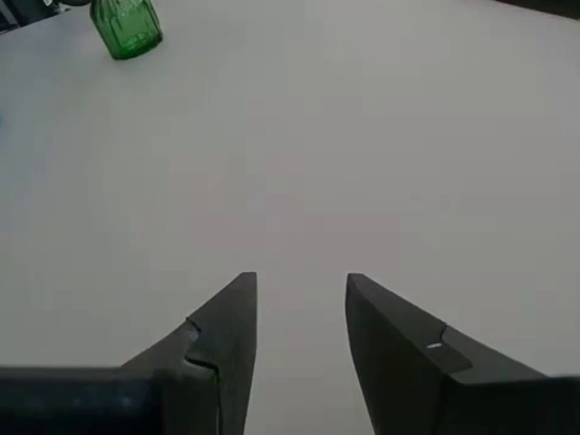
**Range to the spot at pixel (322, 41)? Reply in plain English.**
34.3 centimetres or so.

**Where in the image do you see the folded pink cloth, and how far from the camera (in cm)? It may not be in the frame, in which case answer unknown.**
unknown

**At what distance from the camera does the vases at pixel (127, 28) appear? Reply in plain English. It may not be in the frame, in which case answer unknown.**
I'd estimate 39.6 centimetres.

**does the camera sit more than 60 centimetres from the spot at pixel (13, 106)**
no

